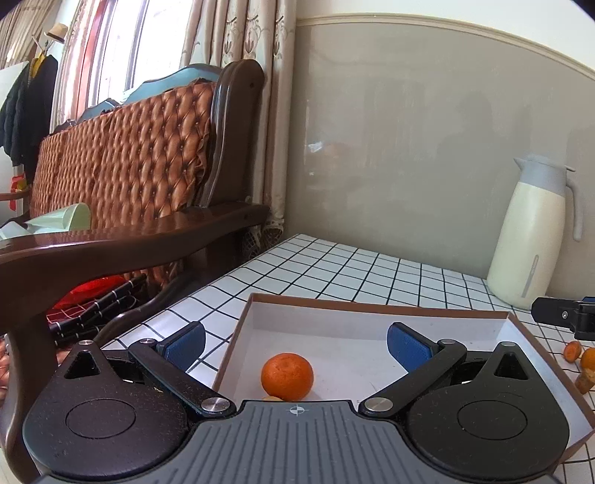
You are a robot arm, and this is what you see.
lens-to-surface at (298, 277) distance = 17.2 inches.
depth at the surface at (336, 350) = 10.8 inches.
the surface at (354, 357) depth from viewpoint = 10.5 inches.
